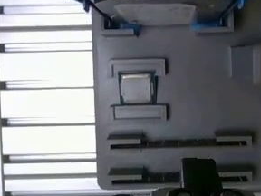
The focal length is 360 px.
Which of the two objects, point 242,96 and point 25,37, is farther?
point 25,37

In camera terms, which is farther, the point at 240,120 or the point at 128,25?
the point at 240,120

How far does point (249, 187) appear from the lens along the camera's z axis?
0.376 m

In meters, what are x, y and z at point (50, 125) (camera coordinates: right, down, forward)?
(-0.084, 0.029, 0.394)

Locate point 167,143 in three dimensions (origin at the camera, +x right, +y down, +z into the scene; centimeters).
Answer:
(3.9, 4.7, 37.0)

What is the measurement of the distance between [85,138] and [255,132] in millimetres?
178

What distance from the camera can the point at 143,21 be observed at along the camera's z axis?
32.3cm

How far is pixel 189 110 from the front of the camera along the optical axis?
36.8cm

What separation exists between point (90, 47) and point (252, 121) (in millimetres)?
186

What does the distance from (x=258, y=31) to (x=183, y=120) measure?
0.120m

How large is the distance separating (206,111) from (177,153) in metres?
0.052

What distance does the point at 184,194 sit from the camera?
0.120 m

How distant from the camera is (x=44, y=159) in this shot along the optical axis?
0.399 meters

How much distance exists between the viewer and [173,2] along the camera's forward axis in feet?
0.778

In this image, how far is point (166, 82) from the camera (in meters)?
0.367

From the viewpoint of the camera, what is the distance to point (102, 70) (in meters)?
0.371

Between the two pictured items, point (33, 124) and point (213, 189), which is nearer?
point (213, 189)

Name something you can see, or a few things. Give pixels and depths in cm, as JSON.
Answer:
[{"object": "grey holder plate", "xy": [181, 86], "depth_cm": 36.6}, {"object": "small square chip", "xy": [137, 88], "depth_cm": 36.3}]
